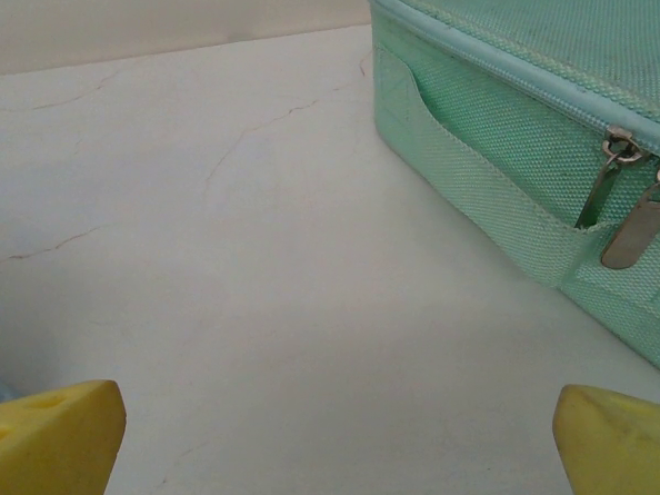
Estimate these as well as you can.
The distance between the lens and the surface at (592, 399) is 0.082 meters.
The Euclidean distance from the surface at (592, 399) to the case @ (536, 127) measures 0.095 meters.
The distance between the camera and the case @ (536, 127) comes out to 0.145 meters.
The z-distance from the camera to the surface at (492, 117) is 0.160 meters.
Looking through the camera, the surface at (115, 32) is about 0.406 meters away.
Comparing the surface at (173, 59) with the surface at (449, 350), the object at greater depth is the surface at (173, 59).
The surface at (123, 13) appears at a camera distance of 0.392 meters.
